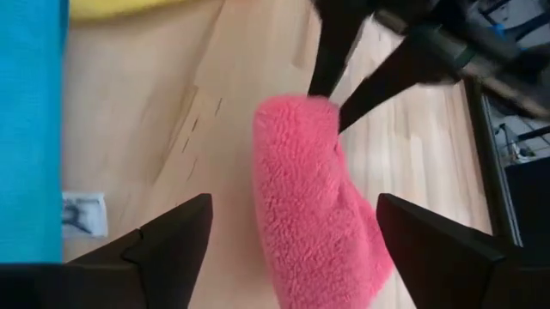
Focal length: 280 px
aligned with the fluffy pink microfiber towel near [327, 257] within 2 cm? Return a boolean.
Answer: false
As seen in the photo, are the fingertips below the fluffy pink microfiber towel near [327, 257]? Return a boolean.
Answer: false
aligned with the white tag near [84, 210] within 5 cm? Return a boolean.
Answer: false
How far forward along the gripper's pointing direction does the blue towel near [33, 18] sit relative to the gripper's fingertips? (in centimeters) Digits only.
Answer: 4.1
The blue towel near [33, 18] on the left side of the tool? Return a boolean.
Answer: true
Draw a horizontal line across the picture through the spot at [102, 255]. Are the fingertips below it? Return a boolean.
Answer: false
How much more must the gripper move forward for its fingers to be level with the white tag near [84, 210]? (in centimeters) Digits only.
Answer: 1.4
